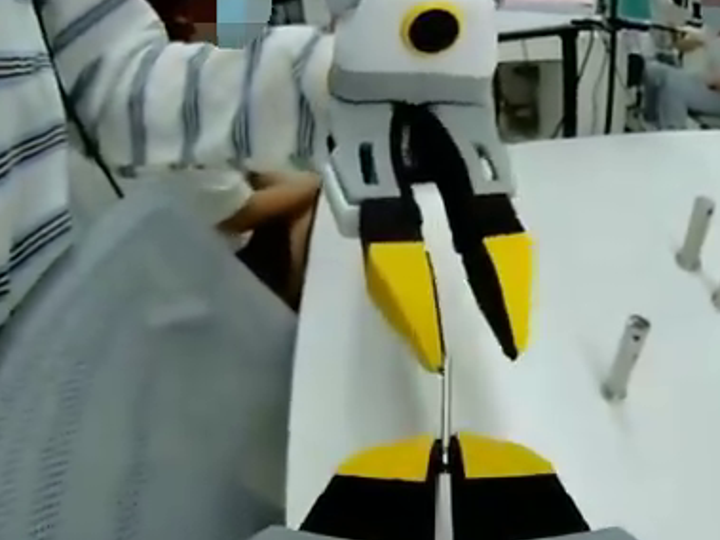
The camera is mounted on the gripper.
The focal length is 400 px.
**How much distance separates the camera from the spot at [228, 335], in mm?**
271 mm

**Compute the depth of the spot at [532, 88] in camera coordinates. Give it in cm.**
199.5 cm

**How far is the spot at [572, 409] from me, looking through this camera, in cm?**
20.2 cm

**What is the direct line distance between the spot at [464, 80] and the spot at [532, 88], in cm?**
226.1 cm

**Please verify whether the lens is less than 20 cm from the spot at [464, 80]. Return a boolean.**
True

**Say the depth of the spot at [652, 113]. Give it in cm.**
147.3 cm

